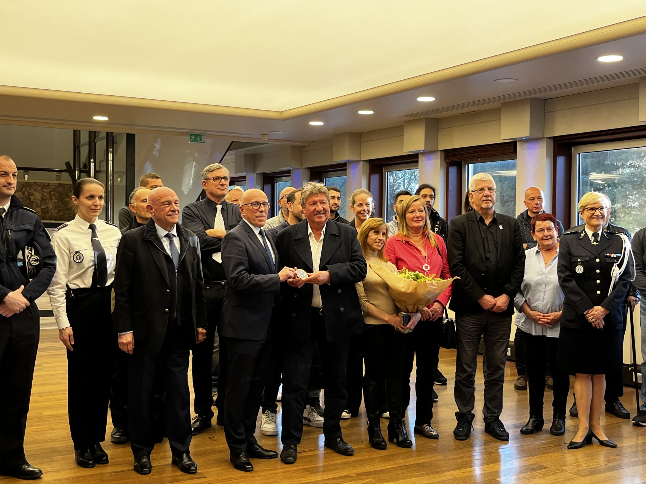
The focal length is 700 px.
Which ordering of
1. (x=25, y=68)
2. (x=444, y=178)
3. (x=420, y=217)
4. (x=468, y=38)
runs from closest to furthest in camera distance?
(x=420, y=217), (x=468, y=38), (x=25, y=68), (x=444, y=178)

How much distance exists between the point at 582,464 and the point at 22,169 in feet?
40.5

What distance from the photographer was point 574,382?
6.03 metres

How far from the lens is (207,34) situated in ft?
22.5

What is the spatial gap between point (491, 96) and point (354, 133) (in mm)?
3421

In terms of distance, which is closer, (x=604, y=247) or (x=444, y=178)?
(x=604, y=247)

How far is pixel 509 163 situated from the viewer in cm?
871

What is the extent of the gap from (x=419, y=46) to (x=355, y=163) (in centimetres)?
423

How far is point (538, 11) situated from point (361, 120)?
13.2 ft

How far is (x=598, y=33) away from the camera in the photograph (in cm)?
528

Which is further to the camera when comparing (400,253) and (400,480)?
(400,253)

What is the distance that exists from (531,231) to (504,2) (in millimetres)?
2026

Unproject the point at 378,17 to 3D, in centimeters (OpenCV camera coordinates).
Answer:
(49, -199, 623)

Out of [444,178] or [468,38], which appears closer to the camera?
[468,38]

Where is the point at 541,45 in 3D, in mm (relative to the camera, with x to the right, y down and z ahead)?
(1785, -1602, 5725)

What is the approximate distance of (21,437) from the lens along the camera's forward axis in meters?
3.93

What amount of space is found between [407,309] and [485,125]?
481 centimetres

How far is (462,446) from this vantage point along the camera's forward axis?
15.1ft

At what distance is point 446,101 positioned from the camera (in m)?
7.95

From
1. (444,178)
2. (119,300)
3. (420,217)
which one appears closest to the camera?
(119,300)

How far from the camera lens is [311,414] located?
5170mm

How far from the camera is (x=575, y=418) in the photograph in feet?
17.9

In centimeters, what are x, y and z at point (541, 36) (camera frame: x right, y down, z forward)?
(189, -178, 604)
